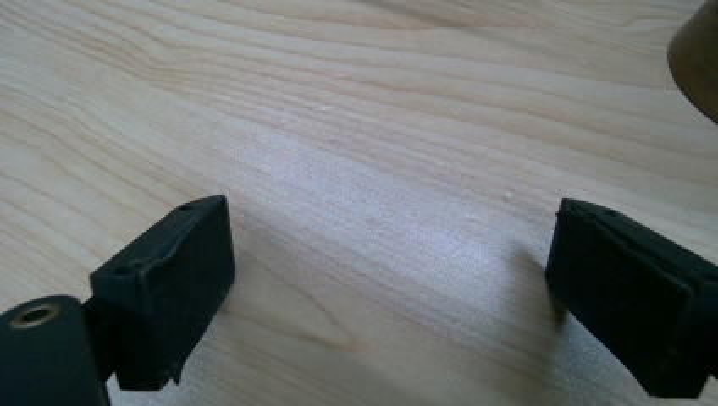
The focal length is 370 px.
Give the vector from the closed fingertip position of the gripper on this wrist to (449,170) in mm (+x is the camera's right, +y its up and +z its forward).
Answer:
(19, 17, 1)

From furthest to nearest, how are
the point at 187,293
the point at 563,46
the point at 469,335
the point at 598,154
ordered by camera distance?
the point at 563,46 → the point at 598,154 → the point at 469,335 → the point at 187,293

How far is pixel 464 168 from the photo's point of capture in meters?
0.114

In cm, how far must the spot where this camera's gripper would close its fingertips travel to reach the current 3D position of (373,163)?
1.9

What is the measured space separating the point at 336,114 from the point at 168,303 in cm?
8.1

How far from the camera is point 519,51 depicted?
137 mm

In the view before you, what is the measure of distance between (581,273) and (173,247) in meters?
0.081

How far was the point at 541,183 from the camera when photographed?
0.111m

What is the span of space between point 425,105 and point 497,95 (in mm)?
25

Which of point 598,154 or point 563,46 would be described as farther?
point 563,46

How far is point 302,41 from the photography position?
0.457ft

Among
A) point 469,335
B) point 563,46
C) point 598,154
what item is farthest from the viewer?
point 563,46

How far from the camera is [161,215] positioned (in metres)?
0.107

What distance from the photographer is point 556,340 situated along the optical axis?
3.59 inches

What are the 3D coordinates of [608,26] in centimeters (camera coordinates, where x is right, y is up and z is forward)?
(9.8, 6.9, 14.3)

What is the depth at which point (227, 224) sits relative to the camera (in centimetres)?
8.5

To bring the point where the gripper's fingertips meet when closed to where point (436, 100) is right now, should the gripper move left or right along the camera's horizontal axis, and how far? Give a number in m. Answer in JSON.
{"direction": "right", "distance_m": 0.018}

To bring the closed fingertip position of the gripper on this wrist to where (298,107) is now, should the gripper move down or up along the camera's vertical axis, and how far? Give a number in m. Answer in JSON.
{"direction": "up", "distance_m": 0.039}

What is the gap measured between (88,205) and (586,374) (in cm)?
14.2

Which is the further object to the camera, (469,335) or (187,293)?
(469,335)

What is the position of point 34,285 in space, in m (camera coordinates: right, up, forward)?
(-0.087, -0.022, 0.098)

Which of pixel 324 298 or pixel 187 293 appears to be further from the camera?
pixel 324 298

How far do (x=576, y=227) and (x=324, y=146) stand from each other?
0.074 meters

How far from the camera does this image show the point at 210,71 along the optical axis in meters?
0.133

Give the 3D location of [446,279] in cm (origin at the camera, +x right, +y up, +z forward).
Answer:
(2.3, -2.1, 9.8)

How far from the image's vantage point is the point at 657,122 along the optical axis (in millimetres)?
122

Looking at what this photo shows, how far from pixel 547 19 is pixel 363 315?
135mm
